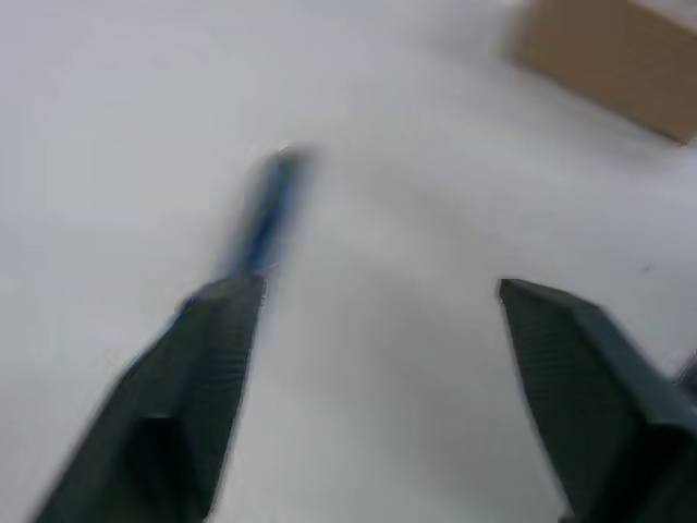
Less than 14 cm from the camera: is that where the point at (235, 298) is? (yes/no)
yes

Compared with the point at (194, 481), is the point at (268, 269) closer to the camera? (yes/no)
no

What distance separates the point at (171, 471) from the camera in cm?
Approximately 6.3 cm.

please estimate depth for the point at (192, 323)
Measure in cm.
I'd estimate 7.2 cm.

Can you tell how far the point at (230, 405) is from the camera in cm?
7.9 cm from the camera.

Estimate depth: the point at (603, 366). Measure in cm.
That's 6.4 cm.

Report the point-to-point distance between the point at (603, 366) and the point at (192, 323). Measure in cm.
Approximately 6.5 cm.

